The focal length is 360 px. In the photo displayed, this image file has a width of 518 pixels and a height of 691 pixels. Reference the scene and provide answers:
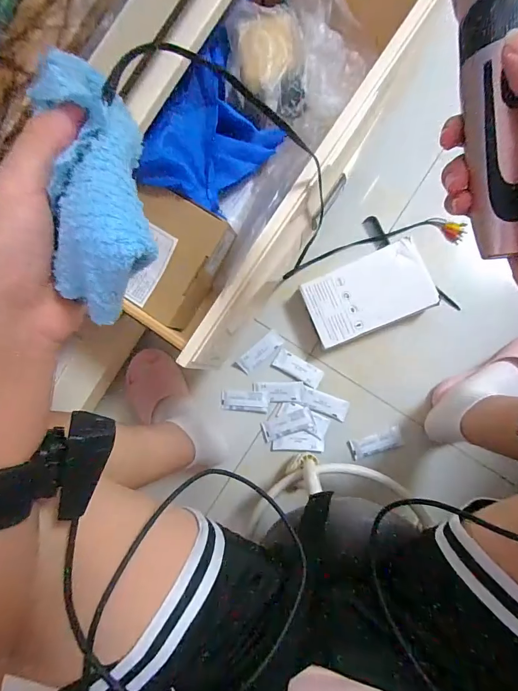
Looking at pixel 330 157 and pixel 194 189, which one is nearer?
pixel 330 157

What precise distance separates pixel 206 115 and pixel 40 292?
0.393 meters

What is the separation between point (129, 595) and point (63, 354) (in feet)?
1.229

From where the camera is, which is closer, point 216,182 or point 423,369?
point 216,182

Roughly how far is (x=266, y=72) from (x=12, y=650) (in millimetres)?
619

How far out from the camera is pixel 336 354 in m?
0.663

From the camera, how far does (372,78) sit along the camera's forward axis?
0.407 m

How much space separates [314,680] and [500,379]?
46.3 centimetres

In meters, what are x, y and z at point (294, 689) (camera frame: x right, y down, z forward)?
(0.027, 0.258, 0.270)

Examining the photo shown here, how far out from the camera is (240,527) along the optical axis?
638 millimetres

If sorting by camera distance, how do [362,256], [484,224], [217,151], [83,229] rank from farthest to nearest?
[362,256] > [217,151] > [484,224] > [83,229]

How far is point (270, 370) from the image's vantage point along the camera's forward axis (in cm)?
66.8

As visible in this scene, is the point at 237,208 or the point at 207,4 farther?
the point at 237,208

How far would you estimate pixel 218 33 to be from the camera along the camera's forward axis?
1.501ft

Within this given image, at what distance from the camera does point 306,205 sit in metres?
0.433

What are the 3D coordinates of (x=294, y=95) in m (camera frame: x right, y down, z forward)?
(0.047, -0.335, 0.482)

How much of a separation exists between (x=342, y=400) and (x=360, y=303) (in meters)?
0.176

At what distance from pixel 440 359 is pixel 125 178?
594mm

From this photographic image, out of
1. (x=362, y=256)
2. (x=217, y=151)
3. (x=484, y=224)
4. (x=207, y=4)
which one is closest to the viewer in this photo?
(x=484, y=224)

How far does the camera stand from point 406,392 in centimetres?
63.6

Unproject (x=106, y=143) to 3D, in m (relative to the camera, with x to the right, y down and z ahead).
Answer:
(-0.072, -0.095, 0.170)

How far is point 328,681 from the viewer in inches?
10.76

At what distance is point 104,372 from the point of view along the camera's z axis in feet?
2.078
